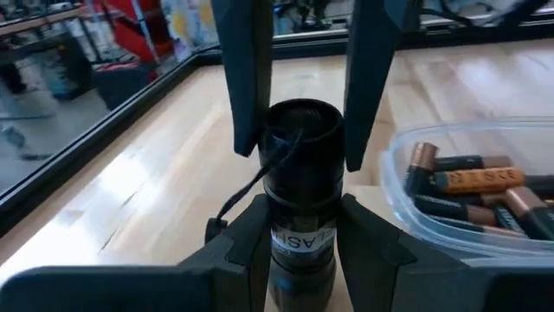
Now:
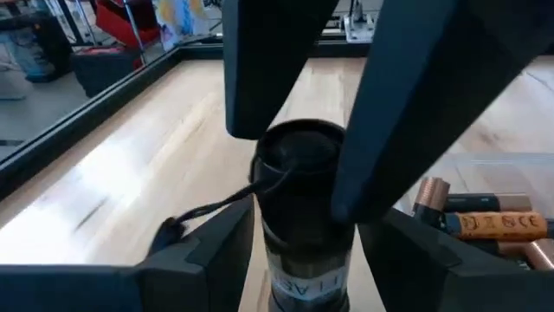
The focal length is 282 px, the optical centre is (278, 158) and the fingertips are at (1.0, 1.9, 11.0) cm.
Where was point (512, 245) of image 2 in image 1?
[493, 197]
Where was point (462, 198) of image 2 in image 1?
[451, 159]
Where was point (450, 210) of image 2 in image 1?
[440, 169]
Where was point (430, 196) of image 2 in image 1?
[421, 158]
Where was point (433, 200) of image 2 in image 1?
[424, 161]
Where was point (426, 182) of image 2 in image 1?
[417, 146]
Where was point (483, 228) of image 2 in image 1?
[467, 182]
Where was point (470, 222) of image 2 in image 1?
[456, 177]
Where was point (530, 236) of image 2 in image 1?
[508, 185]
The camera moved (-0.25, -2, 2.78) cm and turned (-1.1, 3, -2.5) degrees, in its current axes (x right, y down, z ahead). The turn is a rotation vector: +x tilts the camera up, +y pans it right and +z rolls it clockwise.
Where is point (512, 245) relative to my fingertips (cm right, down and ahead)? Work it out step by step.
Same point in image 1: (493, 197)
Lens distortion: small
Without the rotation = (493, 197) rotated by (1.1, -3, 2.5) degrees = (468, 199)
Parallax in y = 199 − 245 = -46 px
Pixels from centre = 199 − 158 = 41 px
Depth = (focal length × move down − pixels from centre × move ahead) ÷ parallax = (282 × (-2) − 41 × 2.78) ÷ (-46) = (-564 − 113.98) ÷ (-46) = -677.98 ÷ (-46) = 14.7 cm
Right of the camera = (x − centre x) × depth ÷ focal length = (512 − 278) × 14.7 ÷ 282 = 12.2 cm
Down from the camera = (y − centre y) × depth ÷ focal length = (245 − 158) × 14.7 ÷ 282 = 4.5 cm
From the fingertips = (right, down, depth) − fingertips = (12.2, 4.5, 14.7) − (1.0, 1.9, 11.0) = (11.2, 2.6, 3.7) cm
Between the fingers? no
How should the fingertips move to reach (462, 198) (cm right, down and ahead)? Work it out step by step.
Same point in image 1: (451, 159)
Lens distortion: small
Without the rotation = (451, 159) rotated by (1.1, -3, 2.5) degrees = (431, 161)
Parallax in y = 161 − 198 = -37 px
Pixels from centre = 161 − 158 = 3 px
Depth = (focal length × move down − pixels from centre × move ahead) ÷ parallax = (282 × (-2) − 3 × 2.78) ÷ (-37) = (-564 − 8.34) ÷ (-37) = -572.34 ÷ (-37) = 15.5 cm
Right of the camera = (x − centre x) × depth ÷ focal length = (462 − 278) × 15.5 ÷ 282 = 10.1 cm
Down from the camera = (y − centre y) × depth ÷ focal length = (198 − 158) × 15.5 ÷ 282 = 2.2 cm
From the fingertips = (right, down, depth) − fingertips = (10.1, 2.2, 15.5) − (1.0, 1.9, 11.0) = (9.1, 0.3, 4.5) cm
Between the fingers? no
